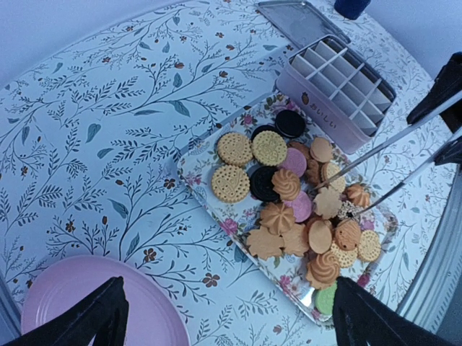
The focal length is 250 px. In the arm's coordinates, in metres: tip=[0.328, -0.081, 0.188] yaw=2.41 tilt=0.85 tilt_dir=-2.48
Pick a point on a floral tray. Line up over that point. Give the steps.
Floral tray: pixel (286, 270)
Going straight down, the gripper lands at: (198, 275)
Gap right in the picture: about 0.106 m
Gap up in the picture: about 0.004 m
Picture right, in the arm's axes = (cos(yaw), sin(yaw)) = (cos(2.41), sin(2.41)) = (-0.744, 0.668)
Picture up, in the arm's axes = (-sin(yaw), cos(yaw)) = (-0.668, -0.744)
Move = gap right * picture right + gap up * picture up = 0.106 * (-0.744, 0.668) + 0.004 * (-0.668, -0.744) = (-0.082, 0.068) m
Goal = tip + move = (0.328, -0.081) + (-0.082, 0.068) = (0.246, -0.013) m
Length of the move = sqrt((-0.082)^2 + 0.068^2) = 0.107 m
Lined up before the move (within 0.02 m)? 0.107 >= 0.02, so no
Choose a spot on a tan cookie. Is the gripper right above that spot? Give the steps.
Tan cookie: pixel (229, 179)
Going straight down, the gripper lands at: (198, 275)
Gap right in the picture: about 0.034 m
Gap up in the picture: about 0.114 m
Picture right, in the arm's axes = (cos(yaw), sin(yaw)) = (cos(2.41), sin(2.41)) = (-0.744, 0.668)
Picture up, in the arm's axes = (-sin(yaw), cos(yaw)) = (-0.668, -0.744)
Move = gap right * picture right + gap up * picture up = 0.034 * (-0.744, 0.668) + 0.114 * (-0.668, -0.744) = (-0.101, -0.062) m
Goal = tip + move = (0.328, -0.081) + (-0.101, -0.062) = (0.227, -0.143) m
Length of the move = sqrt((-0.101)^2 + (-0.062)^2) = 0.119 m
Lined up (within 0.02 m)? 0.119 >= 0.02, so no
